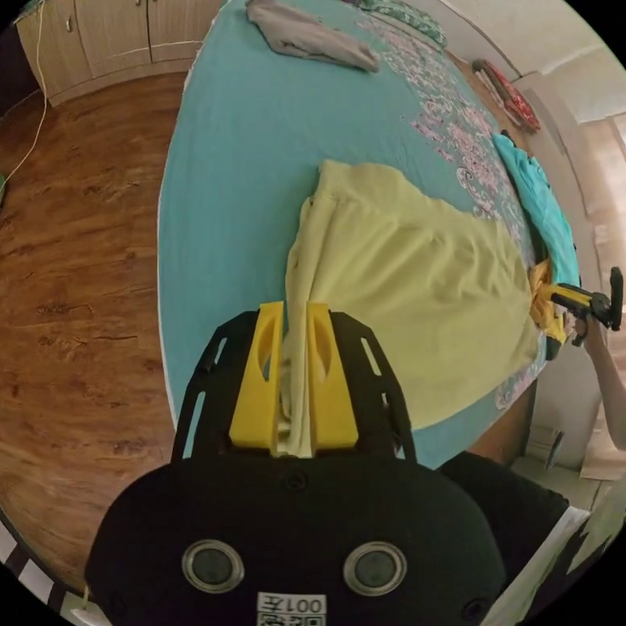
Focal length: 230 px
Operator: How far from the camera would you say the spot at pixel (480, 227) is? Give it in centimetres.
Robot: 28.1
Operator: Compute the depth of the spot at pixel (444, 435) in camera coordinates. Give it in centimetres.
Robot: 25.3
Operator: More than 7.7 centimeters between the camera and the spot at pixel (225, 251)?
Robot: Yes
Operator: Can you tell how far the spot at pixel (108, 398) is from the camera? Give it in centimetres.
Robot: 47.4
